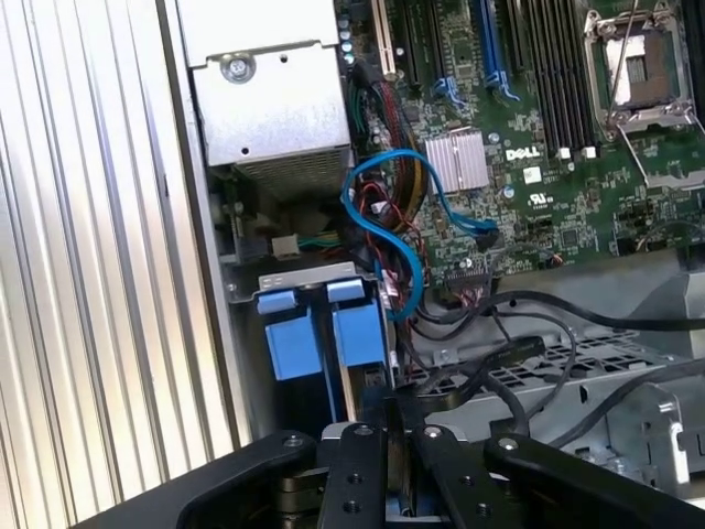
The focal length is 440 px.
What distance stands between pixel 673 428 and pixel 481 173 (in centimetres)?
20.1

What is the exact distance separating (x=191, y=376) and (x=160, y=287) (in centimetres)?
7.5

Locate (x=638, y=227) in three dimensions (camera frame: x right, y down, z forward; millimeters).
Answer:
(229, -34, 345)

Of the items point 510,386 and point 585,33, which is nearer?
point 510,386

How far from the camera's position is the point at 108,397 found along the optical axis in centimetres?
34.1

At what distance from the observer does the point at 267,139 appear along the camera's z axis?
0.187m

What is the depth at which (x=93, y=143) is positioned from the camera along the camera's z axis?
1.113 feet

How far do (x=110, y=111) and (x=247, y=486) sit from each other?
1.126ft

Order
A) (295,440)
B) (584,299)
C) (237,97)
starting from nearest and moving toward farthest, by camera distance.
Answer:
(295,440) → (237,97) → (584,299)

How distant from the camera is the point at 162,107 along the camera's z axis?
34.3cm

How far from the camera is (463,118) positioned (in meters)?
0.335

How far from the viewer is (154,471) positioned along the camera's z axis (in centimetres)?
34.2

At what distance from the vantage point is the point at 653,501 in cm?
8.1

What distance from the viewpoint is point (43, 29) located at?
1.101 feet

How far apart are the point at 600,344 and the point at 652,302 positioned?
0.051 metres

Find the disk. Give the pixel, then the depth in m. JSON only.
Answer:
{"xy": [355, 380], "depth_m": 0.206}

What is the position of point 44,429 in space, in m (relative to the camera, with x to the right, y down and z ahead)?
(-0.242, 0.125, 0.340)

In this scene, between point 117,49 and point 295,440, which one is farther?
point 117,49
